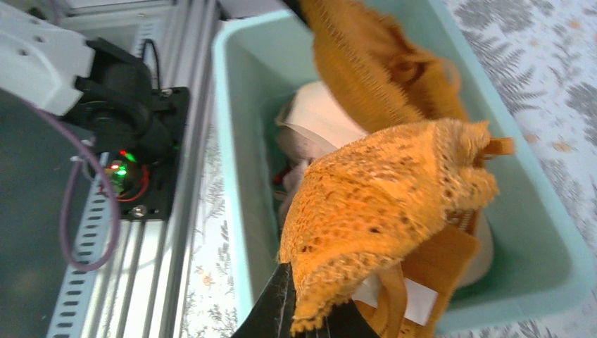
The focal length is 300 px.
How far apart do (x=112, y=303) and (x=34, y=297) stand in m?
0.099

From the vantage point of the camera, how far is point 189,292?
0.335m

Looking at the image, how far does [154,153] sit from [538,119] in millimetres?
475

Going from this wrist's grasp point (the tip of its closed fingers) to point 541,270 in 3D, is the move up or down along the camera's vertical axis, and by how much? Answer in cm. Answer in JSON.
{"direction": "down", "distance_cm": 3.1}

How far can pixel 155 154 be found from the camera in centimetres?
37.3

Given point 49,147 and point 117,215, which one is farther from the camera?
point 49,147

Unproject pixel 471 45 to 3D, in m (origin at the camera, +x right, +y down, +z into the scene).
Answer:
(0.245, -0.180, 0.427)

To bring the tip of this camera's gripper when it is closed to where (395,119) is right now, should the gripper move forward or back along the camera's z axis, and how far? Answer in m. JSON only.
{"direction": "forward", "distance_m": 0.064}

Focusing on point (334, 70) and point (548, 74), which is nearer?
point (334, 70)

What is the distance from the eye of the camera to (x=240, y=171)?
239 millimetres

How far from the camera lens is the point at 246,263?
19.8 cm

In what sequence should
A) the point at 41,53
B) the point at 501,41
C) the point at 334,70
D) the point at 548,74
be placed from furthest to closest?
the point at 501,41, the point at 548,74, the point at 41,53, the point at 334,70

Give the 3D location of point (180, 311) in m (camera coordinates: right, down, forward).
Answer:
(-0.130, 0.153, 0.328)

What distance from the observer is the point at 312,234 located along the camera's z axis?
0.080m

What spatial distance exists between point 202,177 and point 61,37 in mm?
198

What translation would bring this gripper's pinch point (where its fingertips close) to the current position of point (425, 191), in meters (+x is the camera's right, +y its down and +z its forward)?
(0.030, -0.029, -0.019)

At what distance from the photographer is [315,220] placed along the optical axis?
0.272 feet

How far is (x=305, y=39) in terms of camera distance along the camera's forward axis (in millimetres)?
314

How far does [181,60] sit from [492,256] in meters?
0.485

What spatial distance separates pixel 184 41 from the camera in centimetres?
49.6

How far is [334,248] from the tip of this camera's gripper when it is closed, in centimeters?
2.9

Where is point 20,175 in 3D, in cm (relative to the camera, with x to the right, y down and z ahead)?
(-39.1, 0.6, 41.9)

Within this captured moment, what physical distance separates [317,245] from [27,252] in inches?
18.15

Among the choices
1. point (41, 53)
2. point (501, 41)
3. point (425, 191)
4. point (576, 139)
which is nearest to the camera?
point (425, 191)

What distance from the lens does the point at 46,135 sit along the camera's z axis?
0.442m

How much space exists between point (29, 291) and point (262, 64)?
379 mm
